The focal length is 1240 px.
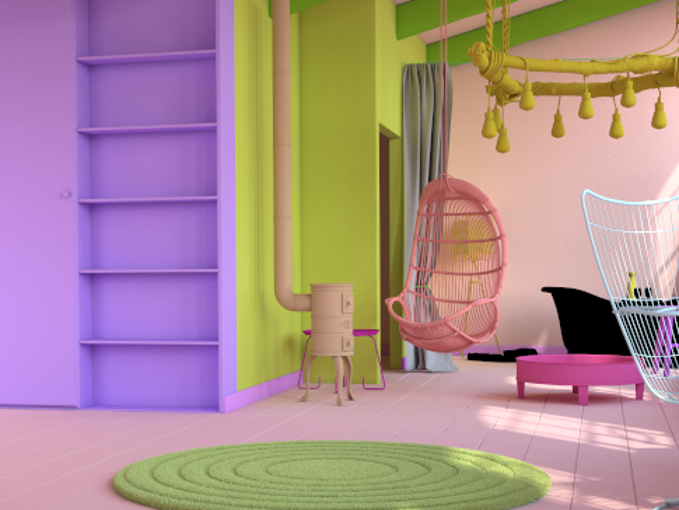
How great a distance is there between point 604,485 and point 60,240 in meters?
4.24

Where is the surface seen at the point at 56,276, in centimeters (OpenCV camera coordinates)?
(-189, 14, 819)

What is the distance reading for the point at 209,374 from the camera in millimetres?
8236

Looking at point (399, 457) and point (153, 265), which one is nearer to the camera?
point (399, 457)

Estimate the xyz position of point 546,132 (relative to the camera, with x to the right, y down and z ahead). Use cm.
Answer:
(212, -125, 1296)

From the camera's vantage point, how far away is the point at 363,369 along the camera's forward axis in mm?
10018

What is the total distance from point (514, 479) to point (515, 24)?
331 inches

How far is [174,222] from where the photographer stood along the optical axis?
8.29 metres

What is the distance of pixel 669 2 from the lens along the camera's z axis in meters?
12.7

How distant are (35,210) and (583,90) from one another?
3.98 m

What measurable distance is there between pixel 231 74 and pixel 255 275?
1.44 metres

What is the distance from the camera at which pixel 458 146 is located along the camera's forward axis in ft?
43.1

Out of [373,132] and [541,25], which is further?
[541,25]

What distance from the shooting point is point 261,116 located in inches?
353

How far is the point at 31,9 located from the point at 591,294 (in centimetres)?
641

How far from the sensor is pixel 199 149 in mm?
8261

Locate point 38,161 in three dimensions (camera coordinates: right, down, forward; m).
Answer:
(-2.01, -0.62, 8.22)

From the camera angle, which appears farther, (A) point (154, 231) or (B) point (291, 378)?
(B) point (291, 378)

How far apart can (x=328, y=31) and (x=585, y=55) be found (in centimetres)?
382

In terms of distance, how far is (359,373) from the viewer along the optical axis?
1002cm

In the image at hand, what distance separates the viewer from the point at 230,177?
8.19 meters

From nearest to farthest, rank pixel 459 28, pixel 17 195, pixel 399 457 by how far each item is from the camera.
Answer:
pixel 399 457 → pixel 17 195 → pixel 459 28

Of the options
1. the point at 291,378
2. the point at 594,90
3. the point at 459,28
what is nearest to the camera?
the point at 594,90
